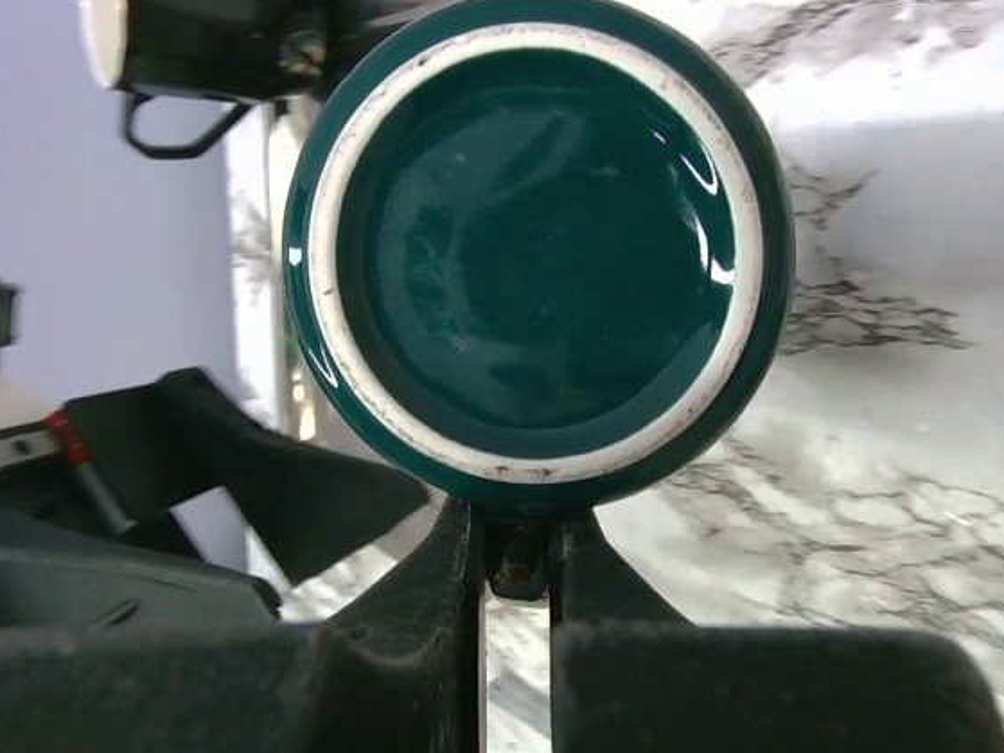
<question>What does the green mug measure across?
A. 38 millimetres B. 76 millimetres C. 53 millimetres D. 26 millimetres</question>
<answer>B</answer>
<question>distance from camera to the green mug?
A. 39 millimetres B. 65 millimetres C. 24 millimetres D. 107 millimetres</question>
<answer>D</answer>
